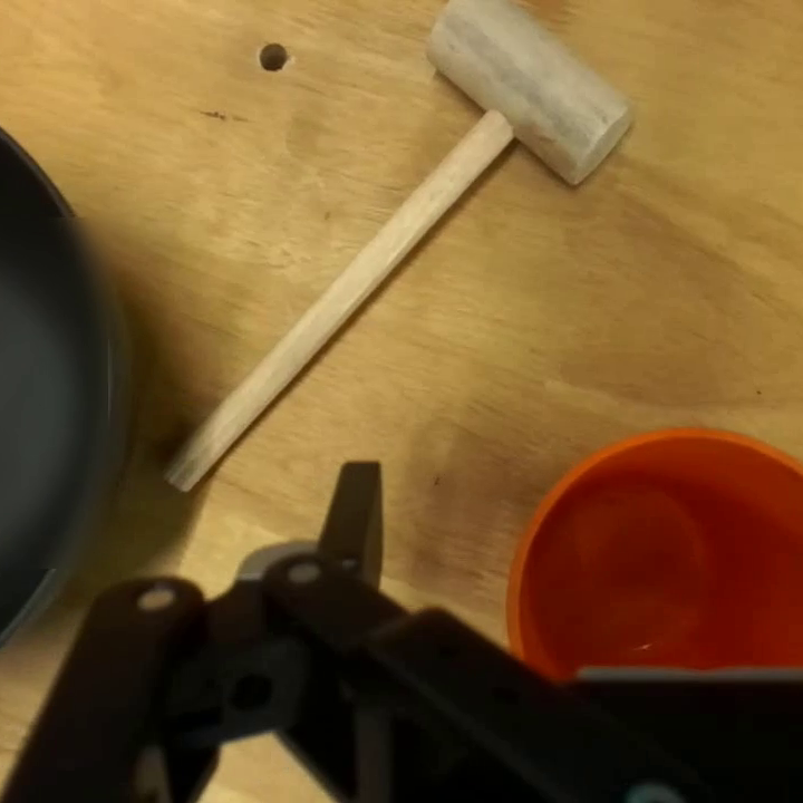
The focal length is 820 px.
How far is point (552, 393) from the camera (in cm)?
26.1
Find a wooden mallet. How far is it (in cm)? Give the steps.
Pixel: (555, 107)
Edges: (178, 485), (559, 42)
Span in the image = sqrt((559 - 178)^2 + (485 - 42)^2) = 584 px
True span ≈ 17.6 cm
Distance from the camera = focal length * true span / span in the image = 820 * 17.6 / 584 = 24.7 cm
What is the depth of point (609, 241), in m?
0.264
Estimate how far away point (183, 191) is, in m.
0.270
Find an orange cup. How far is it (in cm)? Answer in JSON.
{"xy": [665, 576], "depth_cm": 24.9}
